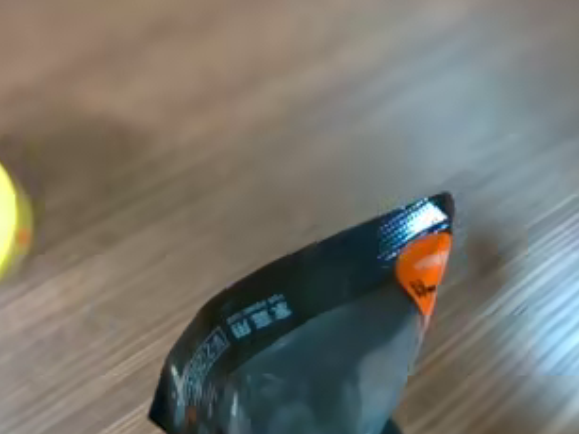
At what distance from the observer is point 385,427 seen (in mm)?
86

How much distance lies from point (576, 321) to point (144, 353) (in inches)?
9.66

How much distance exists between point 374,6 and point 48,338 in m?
0.220

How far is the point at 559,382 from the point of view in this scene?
0.342 m

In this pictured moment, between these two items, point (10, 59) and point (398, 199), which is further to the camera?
point (398, 199)

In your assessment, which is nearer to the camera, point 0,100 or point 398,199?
point 0,100

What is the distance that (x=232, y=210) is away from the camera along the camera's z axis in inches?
11.31

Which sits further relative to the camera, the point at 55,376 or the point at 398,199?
the point at 398,199

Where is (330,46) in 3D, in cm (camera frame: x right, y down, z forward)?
(2.1, -8.5, 30.7)

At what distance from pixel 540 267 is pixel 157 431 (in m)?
0.224

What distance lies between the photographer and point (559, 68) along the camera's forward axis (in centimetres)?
35.2

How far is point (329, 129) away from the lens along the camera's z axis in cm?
30.4

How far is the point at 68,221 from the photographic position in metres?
0.265

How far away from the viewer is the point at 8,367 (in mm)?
256

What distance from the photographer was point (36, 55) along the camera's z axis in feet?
0.869

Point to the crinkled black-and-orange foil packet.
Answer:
(300, 367)

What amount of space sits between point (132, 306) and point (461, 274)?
6.65 inches

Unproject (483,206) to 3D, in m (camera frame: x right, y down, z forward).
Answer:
(0.108, -0.006, 0.331)
